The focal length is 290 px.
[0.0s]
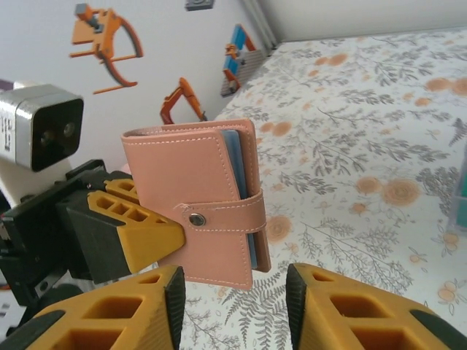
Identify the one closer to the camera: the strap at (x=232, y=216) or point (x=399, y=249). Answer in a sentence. The strap at (x=232, y=216) is in front.
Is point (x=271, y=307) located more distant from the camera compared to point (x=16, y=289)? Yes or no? yes
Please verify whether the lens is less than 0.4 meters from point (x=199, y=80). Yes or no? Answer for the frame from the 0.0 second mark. no
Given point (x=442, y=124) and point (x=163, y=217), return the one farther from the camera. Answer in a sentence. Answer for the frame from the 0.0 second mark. Point (x=442, y=124) is the farther one.
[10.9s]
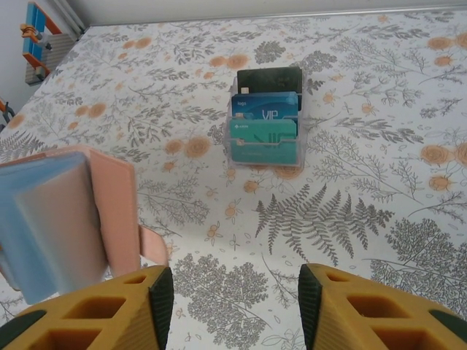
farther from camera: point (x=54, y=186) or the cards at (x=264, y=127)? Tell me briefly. Probably the cards at (x=264, y=127).
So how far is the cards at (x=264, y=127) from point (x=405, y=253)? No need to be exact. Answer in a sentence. It's about 0.22 meters.
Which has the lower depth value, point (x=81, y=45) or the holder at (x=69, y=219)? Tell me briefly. Closer: the holder at (x=69, y=219)
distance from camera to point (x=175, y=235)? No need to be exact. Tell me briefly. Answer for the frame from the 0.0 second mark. Roughly 0.18 meters.
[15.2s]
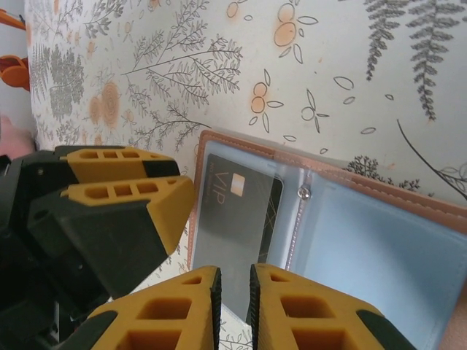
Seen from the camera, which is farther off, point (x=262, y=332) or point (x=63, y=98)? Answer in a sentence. My answer is point (x=63, y=98).
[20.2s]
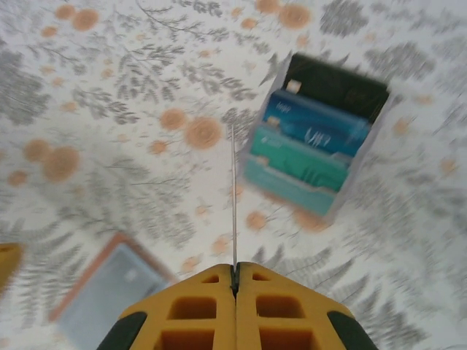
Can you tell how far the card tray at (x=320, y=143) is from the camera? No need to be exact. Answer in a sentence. The card tray at (x=320, y=143) sits about 0.26 meters away.
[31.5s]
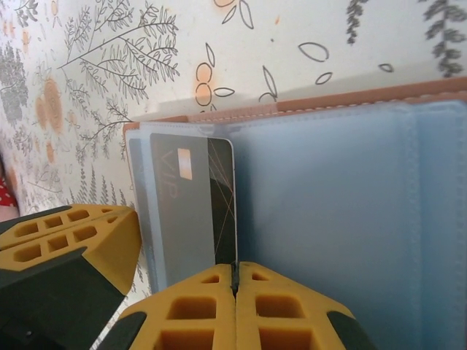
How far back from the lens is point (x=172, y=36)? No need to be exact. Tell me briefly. 0.12 meters.
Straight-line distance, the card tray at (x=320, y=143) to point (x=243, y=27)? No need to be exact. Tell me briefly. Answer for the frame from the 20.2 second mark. approx 0.20 meters
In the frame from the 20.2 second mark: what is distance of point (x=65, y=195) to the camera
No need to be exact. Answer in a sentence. It's about 0.32 meters away.
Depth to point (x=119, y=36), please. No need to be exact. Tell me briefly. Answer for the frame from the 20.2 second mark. 0.39 meters or so.
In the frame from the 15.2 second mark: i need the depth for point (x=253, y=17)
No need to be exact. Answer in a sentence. It's roughly 0.15 meters from the lens.
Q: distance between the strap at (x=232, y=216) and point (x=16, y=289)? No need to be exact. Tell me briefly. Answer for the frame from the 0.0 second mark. Best guess: 0.14 meters.
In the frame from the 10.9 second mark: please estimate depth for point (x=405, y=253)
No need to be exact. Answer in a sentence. That's 0.30 meters.
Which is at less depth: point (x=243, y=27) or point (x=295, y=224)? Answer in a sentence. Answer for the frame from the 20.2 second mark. Point (x=295, y=224) is nearer the lens.
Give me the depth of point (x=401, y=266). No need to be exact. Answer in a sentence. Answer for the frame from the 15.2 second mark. That's 0.11 meters.
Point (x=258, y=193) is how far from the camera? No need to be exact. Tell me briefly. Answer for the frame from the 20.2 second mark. Depth: 0.30 meters.
